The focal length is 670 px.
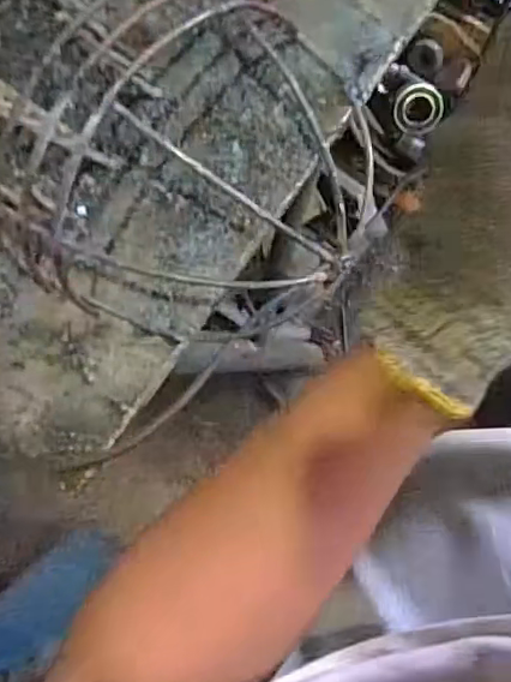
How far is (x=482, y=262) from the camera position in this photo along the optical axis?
0.226 meters

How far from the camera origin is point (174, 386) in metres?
0.493

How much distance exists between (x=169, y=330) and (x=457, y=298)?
0.928 ft

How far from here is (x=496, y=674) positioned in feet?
0.731

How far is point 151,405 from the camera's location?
49.4 cm

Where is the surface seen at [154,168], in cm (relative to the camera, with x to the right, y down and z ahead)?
(-6.7, -12.4, 49.5)

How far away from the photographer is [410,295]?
249 mm

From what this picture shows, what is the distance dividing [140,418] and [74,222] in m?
0.146

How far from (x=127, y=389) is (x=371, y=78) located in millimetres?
274

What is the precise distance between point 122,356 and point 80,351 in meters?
0.030

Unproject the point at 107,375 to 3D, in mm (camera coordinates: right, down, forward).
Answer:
(-96, 22, 495)

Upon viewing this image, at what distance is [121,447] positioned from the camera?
0.495m

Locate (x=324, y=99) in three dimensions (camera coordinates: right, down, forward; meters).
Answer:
(0.050, -0.169, 0.457)

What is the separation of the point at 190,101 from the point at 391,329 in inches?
12.28

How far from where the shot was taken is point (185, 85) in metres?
0.493

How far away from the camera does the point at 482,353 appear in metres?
0.236

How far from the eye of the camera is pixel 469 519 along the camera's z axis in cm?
31.8
